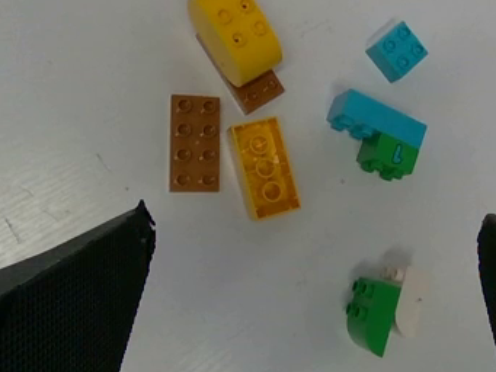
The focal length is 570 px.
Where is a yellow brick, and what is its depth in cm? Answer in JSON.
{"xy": [237, 35], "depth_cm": 34.6}
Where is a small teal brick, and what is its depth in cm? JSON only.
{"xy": [399, 50], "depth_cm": 41.9}
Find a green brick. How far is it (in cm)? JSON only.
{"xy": [386, 157], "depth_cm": 39.2}
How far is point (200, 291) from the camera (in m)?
0.368
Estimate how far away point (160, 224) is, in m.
0.364
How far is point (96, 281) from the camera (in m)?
0.116
